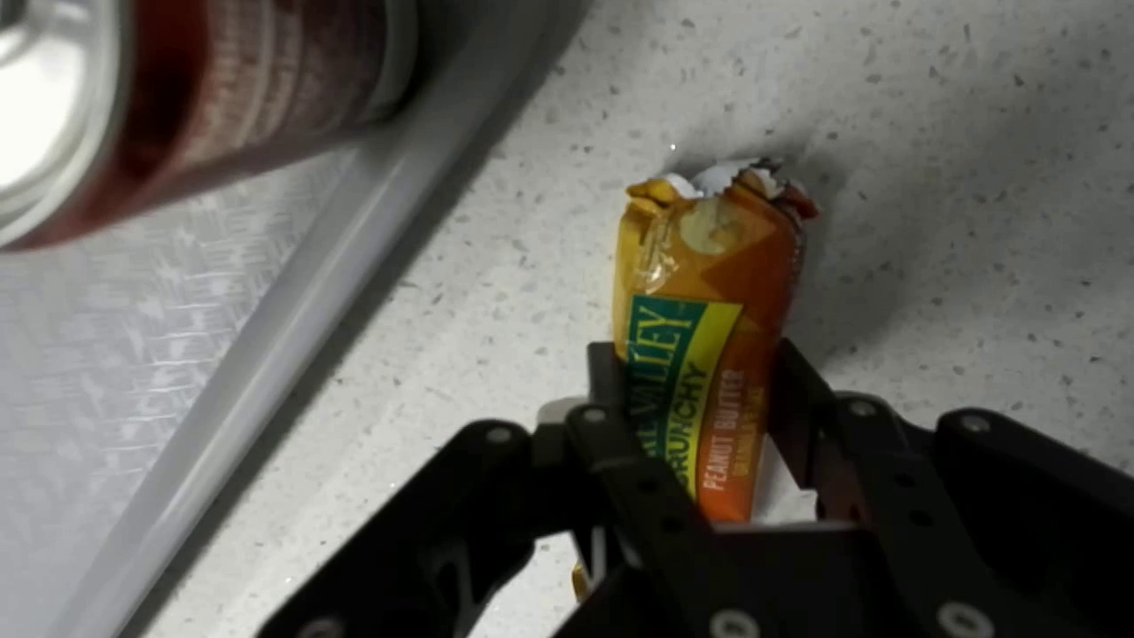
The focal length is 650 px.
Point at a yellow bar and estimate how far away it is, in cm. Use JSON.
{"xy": [710, 257], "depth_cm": 13.9}
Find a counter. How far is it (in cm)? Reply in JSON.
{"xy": [957, 221], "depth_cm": 16.6}
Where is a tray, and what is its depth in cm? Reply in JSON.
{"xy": [257, 380], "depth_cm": 16.9}
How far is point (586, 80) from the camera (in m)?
0.16
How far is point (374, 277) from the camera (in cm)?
17.5
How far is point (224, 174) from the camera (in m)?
0.09
